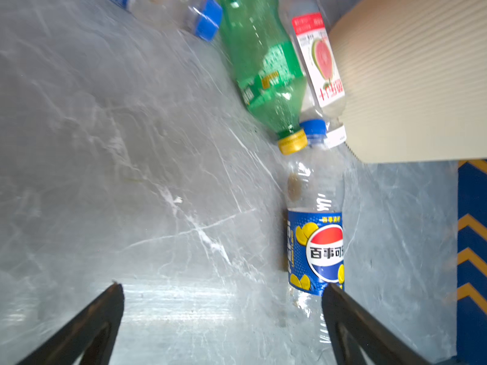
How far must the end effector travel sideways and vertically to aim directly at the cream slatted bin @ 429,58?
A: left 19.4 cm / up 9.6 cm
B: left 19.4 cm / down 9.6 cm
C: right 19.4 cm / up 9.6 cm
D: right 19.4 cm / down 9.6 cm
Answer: C
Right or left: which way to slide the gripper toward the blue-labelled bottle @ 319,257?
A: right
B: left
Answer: A
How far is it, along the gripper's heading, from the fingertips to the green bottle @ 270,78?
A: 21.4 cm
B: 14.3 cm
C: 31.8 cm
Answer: B
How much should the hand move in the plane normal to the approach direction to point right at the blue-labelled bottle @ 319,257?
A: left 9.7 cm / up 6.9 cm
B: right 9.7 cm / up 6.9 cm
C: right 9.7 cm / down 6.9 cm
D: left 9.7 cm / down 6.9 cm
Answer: C
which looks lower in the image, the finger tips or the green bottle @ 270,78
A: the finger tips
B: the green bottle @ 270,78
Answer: A
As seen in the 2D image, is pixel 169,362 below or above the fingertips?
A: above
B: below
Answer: B
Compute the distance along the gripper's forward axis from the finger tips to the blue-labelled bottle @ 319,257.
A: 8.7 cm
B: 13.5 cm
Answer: A
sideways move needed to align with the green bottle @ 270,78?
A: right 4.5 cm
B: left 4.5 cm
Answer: A
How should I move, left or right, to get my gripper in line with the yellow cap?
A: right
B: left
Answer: A
